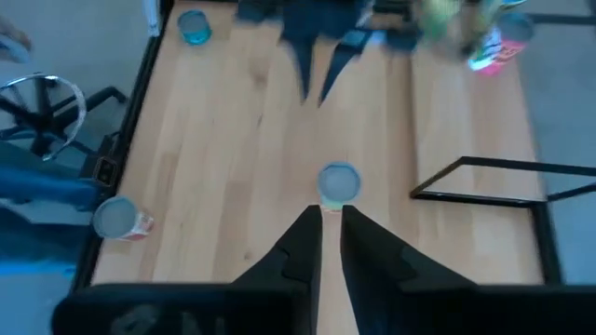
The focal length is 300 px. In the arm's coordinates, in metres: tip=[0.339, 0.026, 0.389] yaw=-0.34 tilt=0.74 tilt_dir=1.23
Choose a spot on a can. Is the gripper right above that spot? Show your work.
Can: pixel (123, 222)
Spot straight below the gripper: (303, 270)
Error right in the picture ≈ -0.274 m
Error up in the picture ≈ 0.062 m
Picture right, in the arm's axes = (cos(yaw), sin(yaw)) = (cos(-0.34), sin(-0.34)) = (0.943, -0.333)
Picture up, in the arm's axes = (-sin(yaw), cos(yaw)) = (0.333, 0.943)
Move = error right × picture right + error up × picture up = -0.274 × (0.943, -0.333) + 0.062 × (0.333, 0.943) = (-0.238, 0.150) m
Goal = tip + move = (0.339, 0.026) + (-0.238, 0.150) = (0.101, 0.176) m
Distance to move = √((-0.238)² + 0.150²) = 0.281 m
Lined up (within 0.02 m)? 0.281 ≥ 0.02, so no
